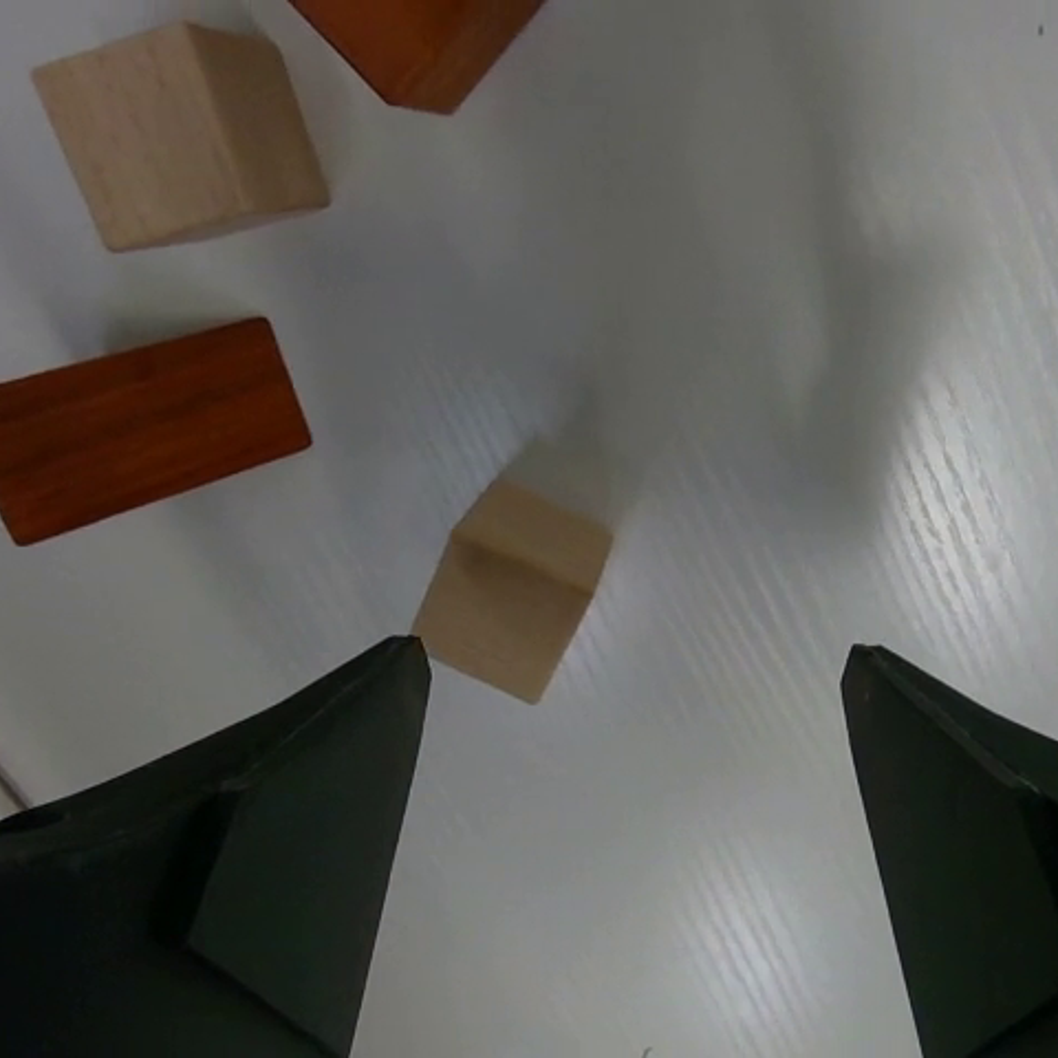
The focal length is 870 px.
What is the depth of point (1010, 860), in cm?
8.3
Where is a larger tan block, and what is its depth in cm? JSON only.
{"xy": [179, 126], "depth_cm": 14.0}
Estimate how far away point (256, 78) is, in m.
0.151
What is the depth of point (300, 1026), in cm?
9.6
